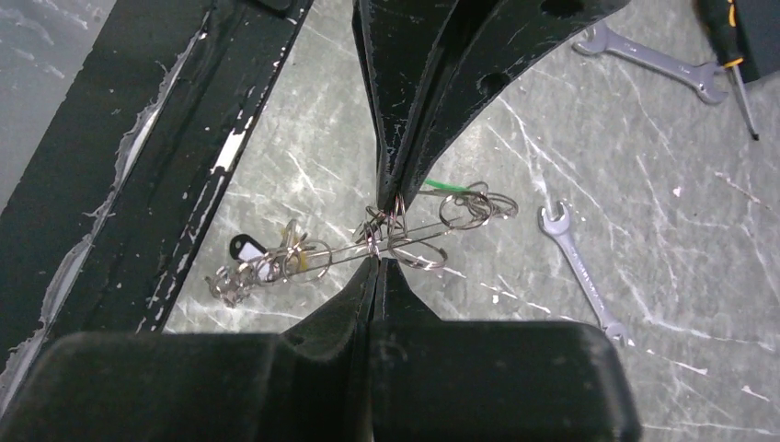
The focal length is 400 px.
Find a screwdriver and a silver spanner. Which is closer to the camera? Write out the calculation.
Screwdriver: at (716, 25), depth: about 45.6 cm
Silver spanner: at (556, 226), depth: about 39.3 cm
Depths: 39.3 < 45.6
Answer: silver spanner
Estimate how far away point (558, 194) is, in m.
0.400
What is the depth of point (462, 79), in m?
0.102
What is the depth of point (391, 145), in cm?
12.9
